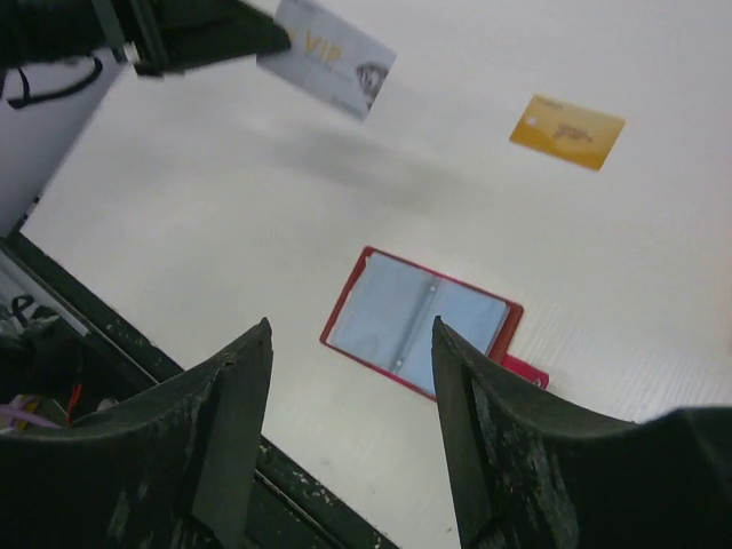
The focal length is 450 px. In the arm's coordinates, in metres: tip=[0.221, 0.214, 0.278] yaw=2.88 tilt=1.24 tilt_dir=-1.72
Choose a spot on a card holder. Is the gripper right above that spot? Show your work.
Card holder: at (418, 324)
Spot straight below the gripper: (457, 397)
Error right in the picture ≈ -0.028 m
Error up in the picture ≈ 0.062 m
Picture right, in the arm's axes = (cos(yaw), sin(yaw)) = (cos(2.88), sin(2.88)) = (-0.966, 0.259)
Picture up, in the arm's axes = (-sin(yaw), cos(yaw)) = (-0.259, -0.966)
Move = error right × picture right + error up × picture up = -0.028 × (-0.966, 0.259) + 0.062 × (-0.259, -0.966) = (0.011, -0.067) m
New position = tip + move = (0.221, 0.214) + (0.011, -0.067) = (0.232, 0.147) m
Distance to move = √(0.011² + (-0.067)²) = 0.068 m
Lined up (within 0.02 m)? 0.068 ≥ 0.02, so no
